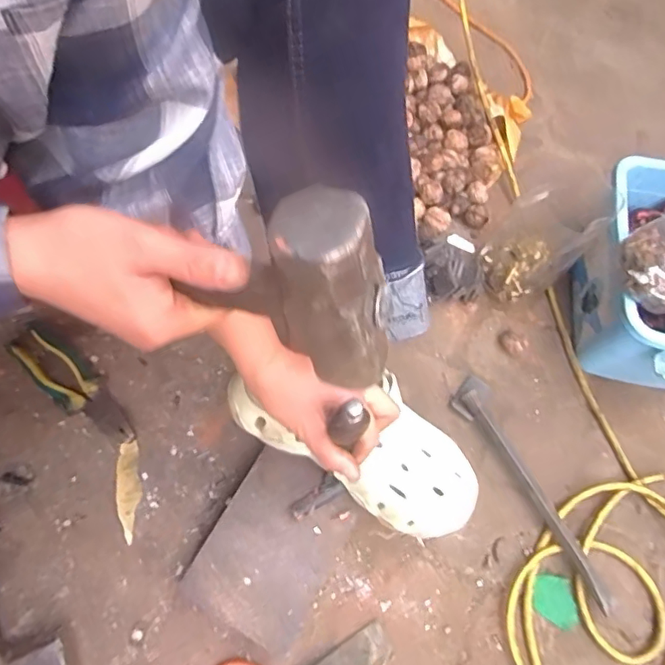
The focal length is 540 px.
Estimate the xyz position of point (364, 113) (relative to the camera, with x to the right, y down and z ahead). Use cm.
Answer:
(2.1, -14.3, 35.1)

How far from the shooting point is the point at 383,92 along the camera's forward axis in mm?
351

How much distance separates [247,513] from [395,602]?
0.183m

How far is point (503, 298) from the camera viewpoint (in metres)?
0.734

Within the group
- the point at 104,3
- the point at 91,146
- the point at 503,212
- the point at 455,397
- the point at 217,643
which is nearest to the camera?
the point at 104,3

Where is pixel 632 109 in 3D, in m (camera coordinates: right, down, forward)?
(0.551, -0.410, 1.001)

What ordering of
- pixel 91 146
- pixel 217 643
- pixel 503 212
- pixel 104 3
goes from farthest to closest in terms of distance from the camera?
pixel 503 212 > pixel 217 643 > pixel 91 146 > pixel 104 3

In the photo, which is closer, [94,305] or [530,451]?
[94,305]

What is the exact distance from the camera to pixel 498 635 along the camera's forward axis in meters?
0.561

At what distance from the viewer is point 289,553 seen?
0.519m

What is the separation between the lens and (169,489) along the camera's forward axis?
586 mm

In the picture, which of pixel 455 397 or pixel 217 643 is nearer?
pixel 217 643

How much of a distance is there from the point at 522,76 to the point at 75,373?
0.895 metres

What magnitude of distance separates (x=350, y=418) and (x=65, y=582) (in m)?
0.366

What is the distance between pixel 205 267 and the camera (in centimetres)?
26.5

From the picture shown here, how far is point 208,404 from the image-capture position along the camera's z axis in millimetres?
627

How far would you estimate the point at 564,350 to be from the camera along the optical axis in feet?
2.391

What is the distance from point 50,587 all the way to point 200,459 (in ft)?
0.602

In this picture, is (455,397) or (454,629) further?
(455,397)

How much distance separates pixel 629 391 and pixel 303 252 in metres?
0.653

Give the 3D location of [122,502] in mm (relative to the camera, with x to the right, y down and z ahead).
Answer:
(-220, 178, 566)

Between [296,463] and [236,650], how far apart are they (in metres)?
0.183

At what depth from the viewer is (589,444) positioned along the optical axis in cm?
67.7
